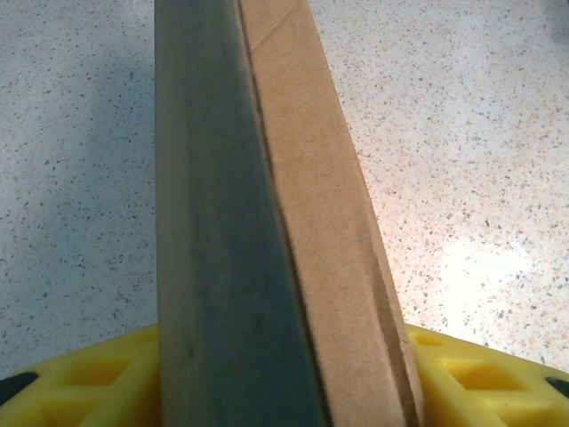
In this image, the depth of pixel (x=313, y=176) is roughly 6.7 centimetres.
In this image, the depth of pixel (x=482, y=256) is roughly 24.7 centimetres.
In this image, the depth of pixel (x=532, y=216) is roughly 26.0 centimetres.
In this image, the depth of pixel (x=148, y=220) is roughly 25.8 centimetres.
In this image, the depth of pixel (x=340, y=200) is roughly 6.7 centimetres.
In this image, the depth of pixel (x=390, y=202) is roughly 26.5 centimetres.
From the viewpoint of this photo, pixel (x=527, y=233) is 25.4 centimetres away.
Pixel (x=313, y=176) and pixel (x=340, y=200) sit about 0.7 centimetres from each other.
